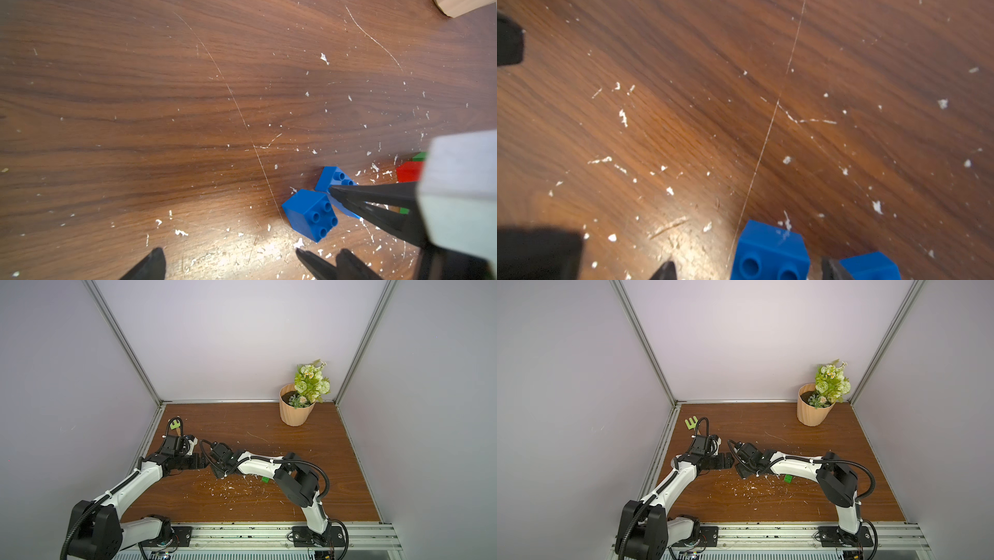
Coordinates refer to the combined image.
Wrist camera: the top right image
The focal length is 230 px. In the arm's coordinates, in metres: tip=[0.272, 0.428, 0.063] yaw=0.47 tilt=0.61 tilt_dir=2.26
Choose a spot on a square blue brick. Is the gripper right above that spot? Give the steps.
Square blue brick: pixel (768, 278)
Going straight down, the gripper lands at: (742, 275)
Gap right in the picture ≈ 0.011 m
Gap up in the picture ≈ -0.001 m
Picture right, in the arm's axes = (cos(yaw), sin(yaw)) = (cos(0.47), sin(0.47)) = (0.892, 0.453)
Picture up, in the arm's axes = (-sin(yaw), cos(yaw)) = (-0.453, 0.892)
Move = gap right × picture right + gap up × picture up = 0.011 × (0.892, 0.453) + (-0.001) × (-0.453, 0.892) = (0.010, 0.004) m
Target = tip + move = (0.272, 0.428) + (0.010, 0.004) = (0.282, 0.432) m
Length of the move = √(0.010² + 0.004²) = 0.011 m
Lined up (within 0.02 m)? 0.011 < 0.02, so yes
